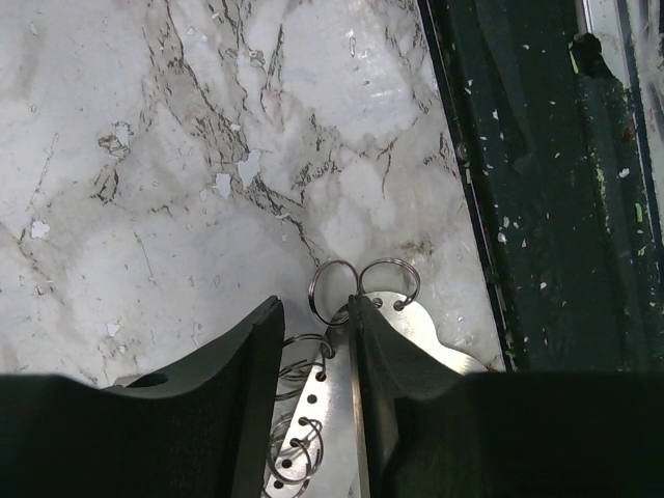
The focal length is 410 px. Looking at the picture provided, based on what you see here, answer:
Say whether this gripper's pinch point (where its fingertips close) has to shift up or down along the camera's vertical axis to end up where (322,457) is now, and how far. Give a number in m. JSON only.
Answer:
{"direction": "down", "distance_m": 0.065}

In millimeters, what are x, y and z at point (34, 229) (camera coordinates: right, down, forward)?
(-108, -9, 144)

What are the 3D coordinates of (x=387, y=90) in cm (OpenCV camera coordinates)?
(1.8, -5.8, 14.3)

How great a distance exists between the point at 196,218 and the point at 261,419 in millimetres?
81

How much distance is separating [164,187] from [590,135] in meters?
0.16

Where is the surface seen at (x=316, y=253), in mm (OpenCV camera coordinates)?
(-7, 0, 152)

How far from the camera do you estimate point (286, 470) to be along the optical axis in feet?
0.55

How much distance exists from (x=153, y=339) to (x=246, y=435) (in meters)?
0.09

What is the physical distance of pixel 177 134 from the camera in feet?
0.46

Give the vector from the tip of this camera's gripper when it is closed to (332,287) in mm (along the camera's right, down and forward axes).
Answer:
(6, -6, 5)

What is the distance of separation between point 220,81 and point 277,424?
0.431 ft

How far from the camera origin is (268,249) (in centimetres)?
15.0

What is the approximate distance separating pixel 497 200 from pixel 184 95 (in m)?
0.12

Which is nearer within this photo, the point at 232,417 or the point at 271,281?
the point at 232,417

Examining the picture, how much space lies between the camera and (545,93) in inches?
5.77

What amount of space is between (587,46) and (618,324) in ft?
0.36

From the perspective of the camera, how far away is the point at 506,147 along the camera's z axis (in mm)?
149

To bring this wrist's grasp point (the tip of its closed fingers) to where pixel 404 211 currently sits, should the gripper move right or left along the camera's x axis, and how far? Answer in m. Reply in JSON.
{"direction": "right", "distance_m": 0.032}

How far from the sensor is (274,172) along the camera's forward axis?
0.477 ft

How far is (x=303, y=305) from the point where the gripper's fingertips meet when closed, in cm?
0.8

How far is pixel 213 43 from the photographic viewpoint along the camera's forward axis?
13.7 cm

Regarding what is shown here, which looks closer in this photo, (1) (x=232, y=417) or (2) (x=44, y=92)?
(1) (x=232, y=417)

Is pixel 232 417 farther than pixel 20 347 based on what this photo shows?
No

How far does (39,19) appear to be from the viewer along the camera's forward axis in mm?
132

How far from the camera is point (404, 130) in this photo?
0.15 m
